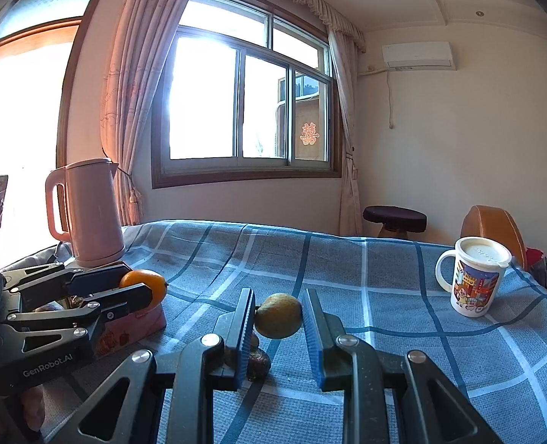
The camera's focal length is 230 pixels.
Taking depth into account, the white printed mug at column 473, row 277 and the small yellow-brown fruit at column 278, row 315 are 28.7 cm apart.
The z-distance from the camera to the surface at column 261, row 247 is 42.7 cm.
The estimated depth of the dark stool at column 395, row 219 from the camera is 175.2 cm.
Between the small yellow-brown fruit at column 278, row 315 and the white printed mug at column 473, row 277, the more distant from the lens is the white printed mug.
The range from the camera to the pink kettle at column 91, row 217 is 39.0 cm.
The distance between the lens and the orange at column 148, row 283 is 15.3 cm.
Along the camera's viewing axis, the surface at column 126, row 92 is 84.1 cm out.
